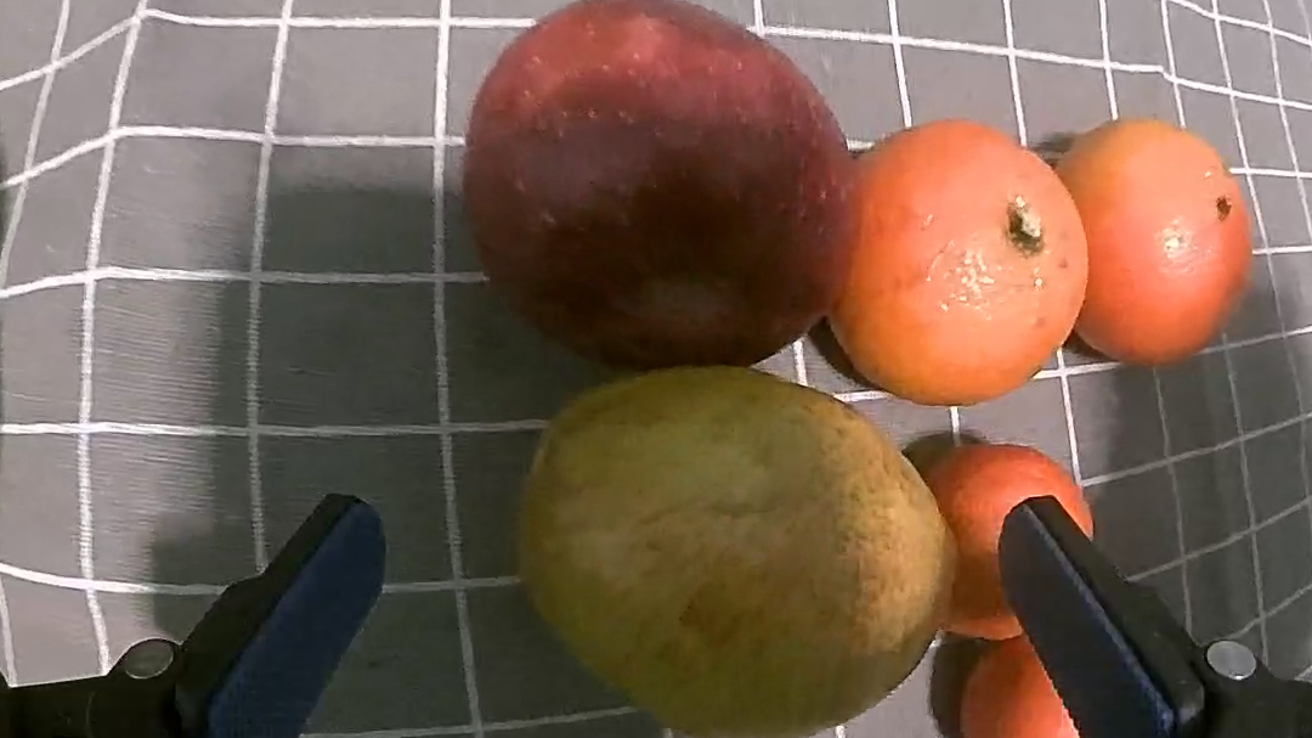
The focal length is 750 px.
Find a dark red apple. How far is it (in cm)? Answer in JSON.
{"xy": [655, 174], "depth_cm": 10.8}
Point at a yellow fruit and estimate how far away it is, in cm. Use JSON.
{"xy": [729, 541], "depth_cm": 9.5}
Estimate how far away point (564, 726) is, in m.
0.136
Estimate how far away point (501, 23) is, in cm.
17.3
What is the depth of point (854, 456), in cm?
10.9
